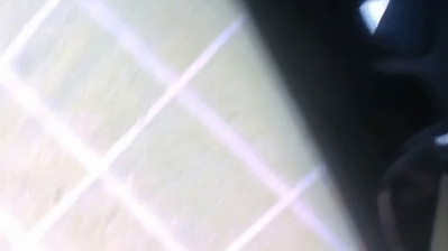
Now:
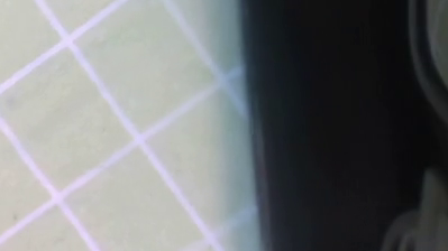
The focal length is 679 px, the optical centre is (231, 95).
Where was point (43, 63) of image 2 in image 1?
[50, 9]
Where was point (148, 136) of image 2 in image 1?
[186, 79]
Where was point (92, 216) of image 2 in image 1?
[141, 184]
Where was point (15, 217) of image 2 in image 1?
[58, 196]
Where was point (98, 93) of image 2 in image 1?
[119, 35]
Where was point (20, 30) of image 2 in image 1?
out of view
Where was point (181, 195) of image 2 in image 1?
[240, 145]
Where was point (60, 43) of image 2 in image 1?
out of view
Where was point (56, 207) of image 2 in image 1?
[100, 179]
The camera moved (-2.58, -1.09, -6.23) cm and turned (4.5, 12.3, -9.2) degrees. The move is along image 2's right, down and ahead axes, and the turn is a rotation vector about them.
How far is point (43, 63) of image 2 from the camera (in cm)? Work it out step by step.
Same point in image 1: (50, 9)
Lens distortion: small
With the camera's turn undone = (50, 9) rotated by (-4.5, -12.3, 9.2) degrees = (-102, 16)
Disparity in x = -102 - 43 = -145 px
Pixels from centre = -102 - 231 = -333 px
Depth = (focal length * move right - pixels from centre * move ahead) / disparity = (679 * (-2.58) - (-333) * (-6.23)) / (-145) = (-1751.82 - 2074.59) / (-145) = -3826.41 / (-145) = 26.4 cm
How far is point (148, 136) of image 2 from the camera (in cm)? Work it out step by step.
Same point in image 1: (186, 79)
Lens distortion: small
With the camera's turn undone = (186, 79) rotated by (-4.5, -12.3, 9.2) degrees = (35, 113)
Disparity in x = 35 - 148 = -113 px
Pixels from centre = 35 - 231 = -196 px
Depth = (focal length * move right - pixels from centre * move ahead) / disparity = (679 * (-2.58) - (-196) * (-6.23)) / (-113) = (-1751.82 - 1221.08) / (-113) = -2972.9 / (-113) = 26.3 cm
